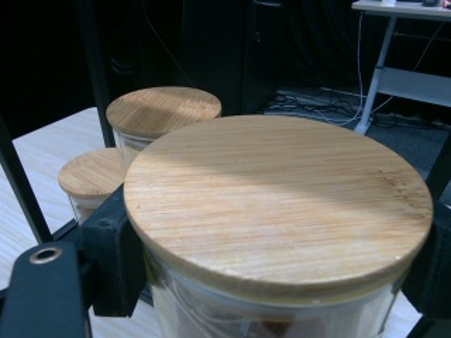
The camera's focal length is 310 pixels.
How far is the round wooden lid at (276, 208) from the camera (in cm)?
6.4
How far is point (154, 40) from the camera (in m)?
1.57
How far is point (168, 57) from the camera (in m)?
1.67
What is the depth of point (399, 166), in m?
0.08
